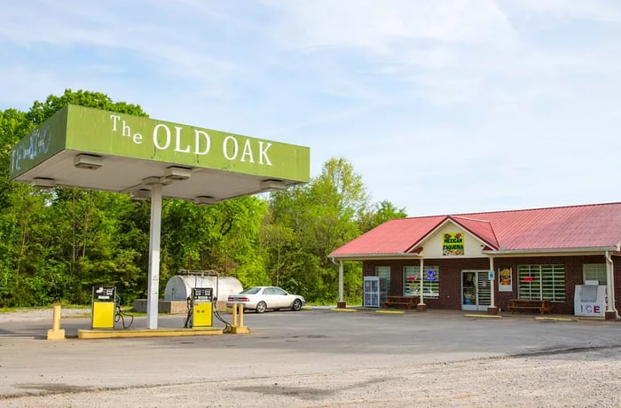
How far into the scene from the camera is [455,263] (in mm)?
34219

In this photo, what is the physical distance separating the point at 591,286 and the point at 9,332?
23192 millimetres

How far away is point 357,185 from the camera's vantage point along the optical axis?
62594mm

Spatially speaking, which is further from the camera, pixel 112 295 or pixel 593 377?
pixel 112 295

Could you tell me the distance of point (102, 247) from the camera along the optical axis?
40.6 meters

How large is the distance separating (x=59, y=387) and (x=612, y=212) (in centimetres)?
2828

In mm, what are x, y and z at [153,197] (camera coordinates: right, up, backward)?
(-4806, 203, -19891)

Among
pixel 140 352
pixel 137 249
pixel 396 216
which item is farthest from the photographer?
pixel 396 216

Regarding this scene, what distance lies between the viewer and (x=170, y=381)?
32.4 feet

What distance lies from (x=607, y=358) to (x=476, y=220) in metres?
22.3

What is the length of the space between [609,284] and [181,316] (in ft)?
62.6

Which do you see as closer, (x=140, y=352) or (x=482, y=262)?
(x=140, y=352)

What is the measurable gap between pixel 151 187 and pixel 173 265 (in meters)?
24.2

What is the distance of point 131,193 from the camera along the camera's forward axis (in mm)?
22422

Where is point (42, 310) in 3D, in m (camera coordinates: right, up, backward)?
(-14.07, -5.60, -34.16)

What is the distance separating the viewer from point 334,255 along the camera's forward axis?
37.2 m

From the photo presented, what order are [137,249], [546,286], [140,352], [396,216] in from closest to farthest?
[140,352] → [546,286] → [137,249] → [396,216]

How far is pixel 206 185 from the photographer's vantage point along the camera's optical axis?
69.4ft

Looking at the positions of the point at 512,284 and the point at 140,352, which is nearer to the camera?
the point at 140,352

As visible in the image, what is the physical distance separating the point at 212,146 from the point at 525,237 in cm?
1895

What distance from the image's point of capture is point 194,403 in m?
8.08

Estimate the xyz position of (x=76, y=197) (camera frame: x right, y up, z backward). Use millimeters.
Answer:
(-14741, 420, -41094)

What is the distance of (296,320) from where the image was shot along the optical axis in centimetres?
2638
